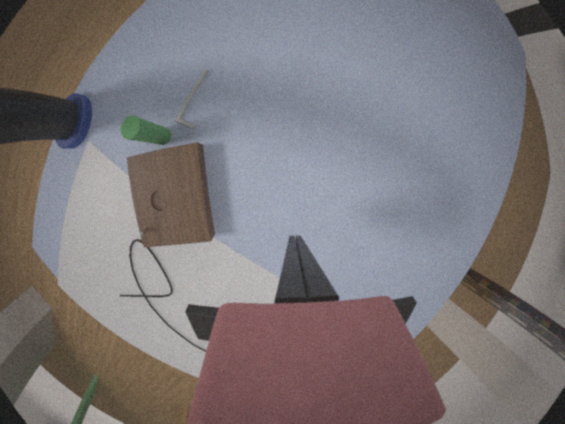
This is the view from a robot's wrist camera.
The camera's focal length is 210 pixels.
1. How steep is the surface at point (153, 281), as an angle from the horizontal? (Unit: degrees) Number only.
0
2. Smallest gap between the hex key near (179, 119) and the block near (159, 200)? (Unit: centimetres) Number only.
2
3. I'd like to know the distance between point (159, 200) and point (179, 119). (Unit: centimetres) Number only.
10
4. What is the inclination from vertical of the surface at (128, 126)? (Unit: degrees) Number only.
90
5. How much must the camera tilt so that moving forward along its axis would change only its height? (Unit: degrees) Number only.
16
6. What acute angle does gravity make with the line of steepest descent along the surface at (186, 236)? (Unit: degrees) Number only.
90
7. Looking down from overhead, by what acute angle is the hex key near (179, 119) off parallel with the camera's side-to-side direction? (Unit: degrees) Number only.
62
